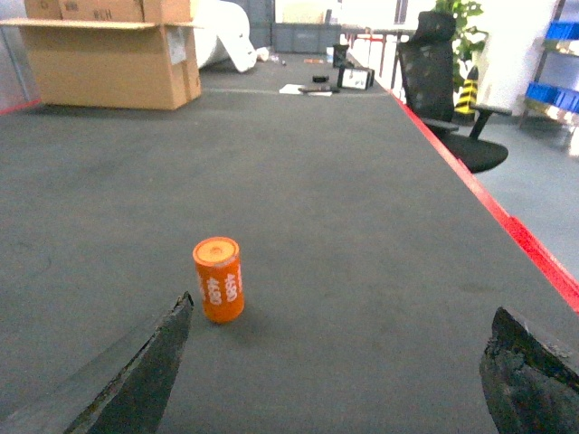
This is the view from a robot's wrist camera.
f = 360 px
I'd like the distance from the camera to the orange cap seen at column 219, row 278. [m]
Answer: 0.353 meters
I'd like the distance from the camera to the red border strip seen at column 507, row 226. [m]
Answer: 0.584 meters
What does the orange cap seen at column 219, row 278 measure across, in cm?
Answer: 4.2 centimeters
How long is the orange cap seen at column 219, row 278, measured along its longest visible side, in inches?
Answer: 3.6 inches
